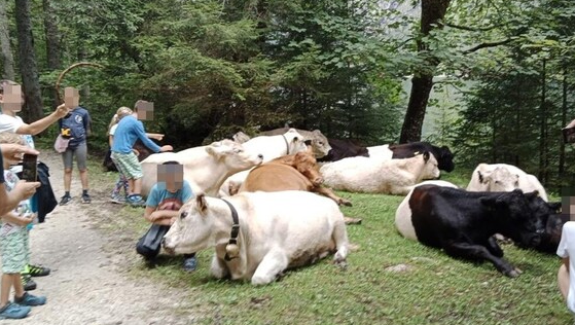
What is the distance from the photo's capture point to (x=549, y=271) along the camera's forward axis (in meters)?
5.89

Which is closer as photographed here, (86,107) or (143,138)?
(143,138)

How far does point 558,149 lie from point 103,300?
12855 mm

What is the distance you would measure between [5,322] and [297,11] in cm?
1033

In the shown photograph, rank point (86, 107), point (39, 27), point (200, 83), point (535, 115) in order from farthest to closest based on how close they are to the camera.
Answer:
point (39, 27) → point (86, 107) → point (535, 115) → point (200, 83)

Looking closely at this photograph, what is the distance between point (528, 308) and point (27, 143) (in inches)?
202

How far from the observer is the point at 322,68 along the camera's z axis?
43.9 feet

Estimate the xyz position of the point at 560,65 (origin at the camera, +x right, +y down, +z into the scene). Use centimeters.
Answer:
(716, -255, 1379)

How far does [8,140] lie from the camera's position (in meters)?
4.88

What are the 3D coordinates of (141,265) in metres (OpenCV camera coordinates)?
(-1.69, 1.20, 6.23)

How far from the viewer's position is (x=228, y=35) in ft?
40.2

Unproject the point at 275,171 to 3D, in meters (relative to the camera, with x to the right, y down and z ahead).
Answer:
(-0.19, 0.14, 8.32)

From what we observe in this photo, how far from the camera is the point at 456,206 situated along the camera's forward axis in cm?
665

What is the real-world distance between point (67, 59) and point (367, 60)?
55.3ft

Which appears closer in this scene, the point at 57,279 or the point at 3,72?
the point at 57,279

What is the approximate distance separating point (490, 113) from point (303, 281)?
12.3 metres

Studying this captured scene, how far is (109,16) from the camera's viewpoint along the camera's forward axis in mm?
13352

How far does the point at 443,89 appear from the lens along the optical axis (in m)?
17.1

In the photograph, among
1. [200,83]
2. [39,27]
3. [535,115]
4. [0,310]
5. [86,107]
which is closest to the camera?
[0,310]

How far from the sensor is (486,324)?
14.4 feet

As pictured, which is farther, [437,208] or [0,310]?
[437,208]

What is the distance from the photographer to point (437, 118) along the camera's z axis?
70.4ft

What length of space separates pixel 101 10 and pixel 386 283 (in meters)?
11.1
